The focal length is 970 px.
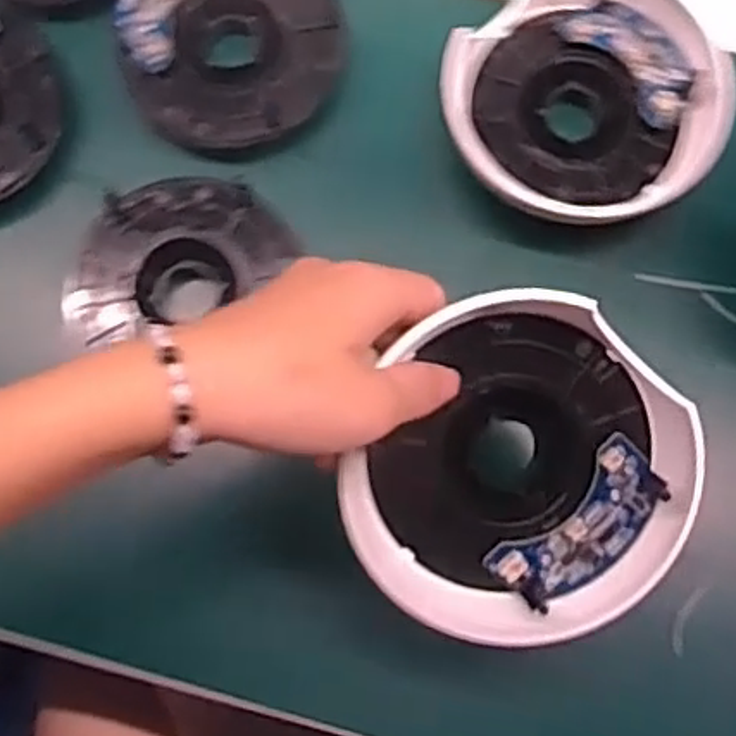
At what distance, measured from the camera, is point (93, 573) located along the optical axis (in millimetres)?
429

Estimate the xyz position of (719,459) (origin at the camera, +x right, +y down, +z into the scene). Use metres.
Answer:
(0.158, 0.041, 0.441)

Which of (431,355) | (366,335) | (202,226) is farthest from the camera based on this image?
(202,226)

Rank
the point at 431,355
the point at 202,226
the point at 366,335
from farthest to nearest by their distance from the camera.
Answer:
the point at 202,226 > the point at 431,355 > the point at 366,335

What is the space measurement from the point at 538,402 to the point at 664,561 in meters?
0.07

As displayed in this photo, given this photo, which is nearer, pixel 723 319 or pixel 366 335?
pixel 366 335

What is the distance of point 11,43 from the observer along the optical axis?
44.7 cm

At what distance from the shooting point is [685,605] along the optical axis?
0.42 meters

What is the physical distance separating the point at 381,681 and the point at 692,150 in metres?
0.28

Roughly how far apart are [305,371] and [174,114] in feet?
0.71

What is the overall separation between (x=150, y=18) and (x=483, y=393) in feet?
0.80

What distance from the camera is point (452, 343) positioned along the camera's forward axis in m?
0.34

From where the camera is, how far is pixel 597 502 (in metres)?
0.34

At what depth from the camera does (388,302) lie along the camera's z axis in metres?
0.31

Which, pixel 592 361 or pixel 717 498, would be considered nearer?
pixel 592 361

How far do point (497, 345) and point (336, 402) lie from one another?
0.08 m

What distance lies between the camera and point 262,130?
1.465ft

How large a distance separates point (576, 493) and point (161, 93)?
0.26 metres

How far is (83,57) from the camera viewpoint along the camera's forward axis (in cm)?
45.0

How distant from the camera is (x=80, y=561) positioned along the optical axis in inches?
16.80

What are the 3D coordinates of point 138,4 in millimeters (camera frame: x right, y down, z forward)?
(-105, -166, 446)

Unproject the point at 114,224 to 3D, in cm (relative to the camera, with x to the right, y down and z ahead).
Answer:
(-11.4, -6.4, 43.4)
